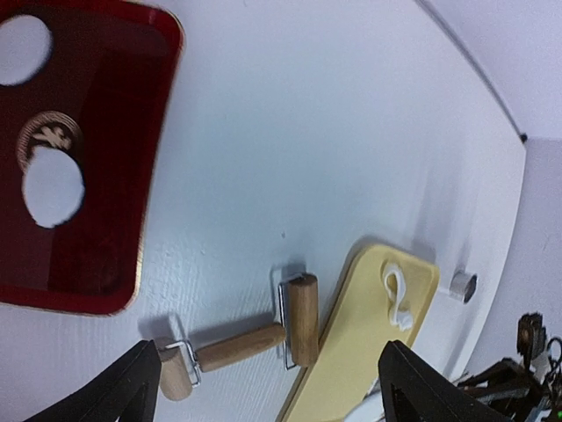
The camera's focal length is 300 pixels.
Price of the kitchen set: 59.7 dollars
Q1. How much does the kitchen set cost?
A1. 59.7 dollars

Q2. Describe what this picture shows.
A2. A wooden double-ended roller lies on a table between a tray holding round pieces and a board with a small curled object on it.

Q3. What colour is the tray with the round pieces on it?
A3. Dark red

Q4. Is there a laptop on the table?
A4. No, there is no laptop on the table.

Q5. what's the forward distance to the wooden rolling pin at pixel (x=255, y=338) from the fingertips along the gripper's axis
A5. about 0.121 m

